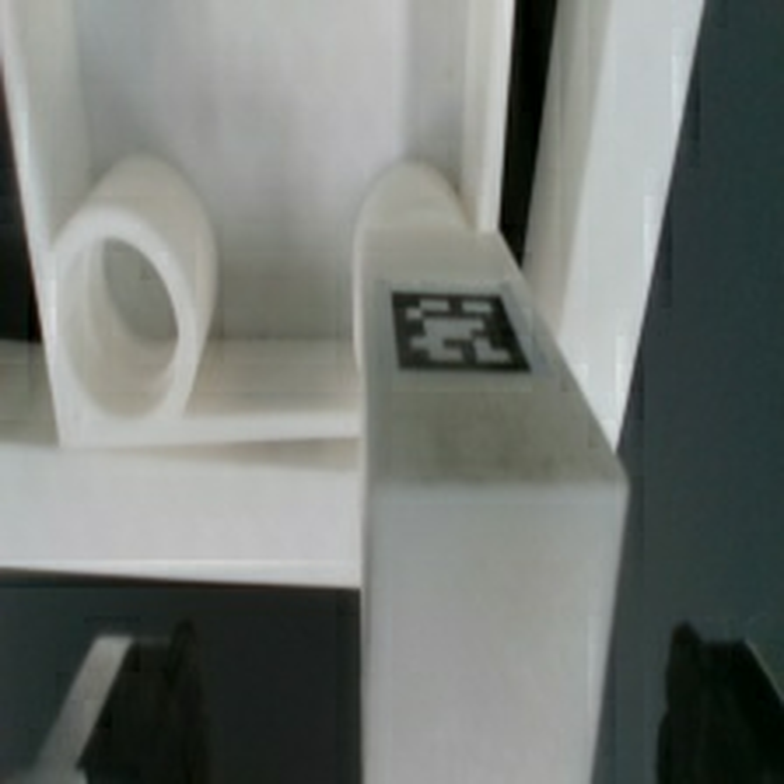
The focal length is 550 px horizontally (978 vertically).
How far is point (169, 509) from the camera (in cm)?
13.6
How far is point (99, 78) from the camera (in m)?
0.134
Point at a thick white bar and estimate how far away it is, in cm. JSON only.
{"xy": [491, 491], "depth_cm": 6.3}
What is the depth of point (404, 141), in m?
0.146
